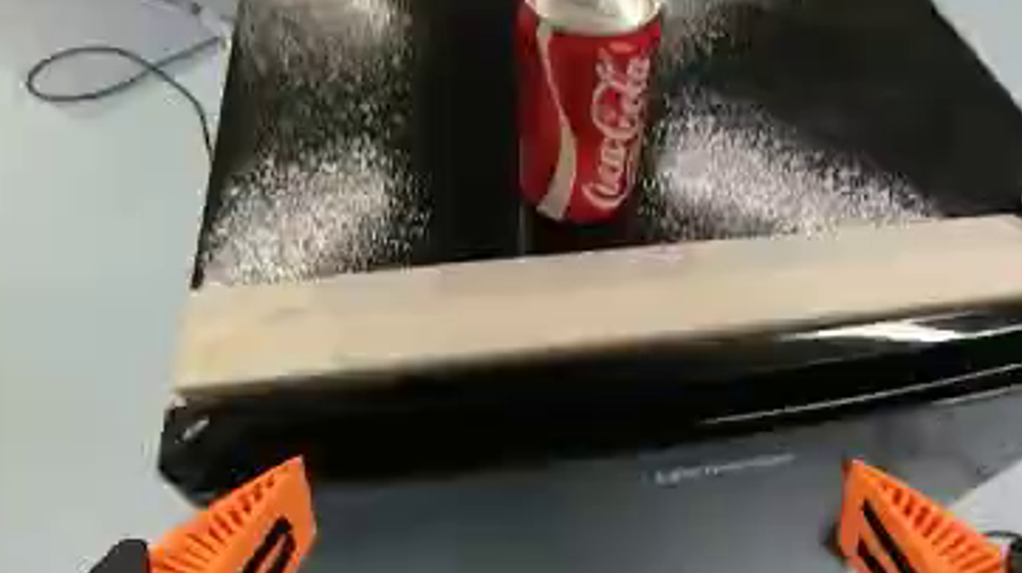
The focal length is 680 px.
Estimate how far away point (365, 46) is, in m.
0.403
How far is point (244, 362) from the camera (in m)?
0.279
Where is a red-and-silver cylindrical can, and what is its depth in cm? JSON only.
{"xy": [582, 97], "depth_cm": 27.4}
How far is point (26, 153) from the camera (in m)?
1.402
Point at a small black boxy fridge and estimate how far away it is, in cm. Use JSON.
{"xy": [549, 323], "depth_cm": 29.9}
